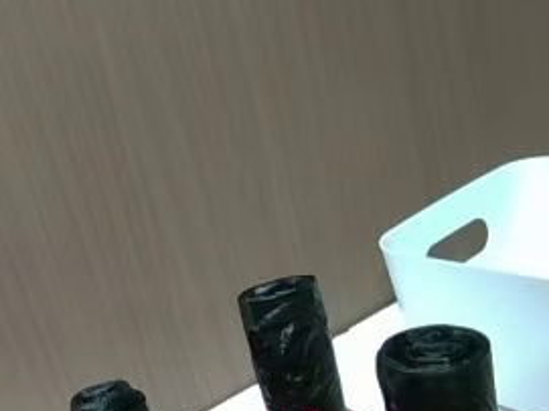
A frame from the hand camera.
depth at the spot at (442, 252): 0.783 m.
depth at the spot at (231, 365): 0.669 m.
depth at the spot at (276, 335): 0.431 m.
depth at the spot at (402, 353): 0.356 m.
depth at the spot at (144, 29): 0.585 m.
depth at the spot at (209, 355): 0.655 m.
range to the spot at (306, 298): 0.444 m.
3D distance between the spot at (144, 29) and the spot at (402, 353): 0.335 m.
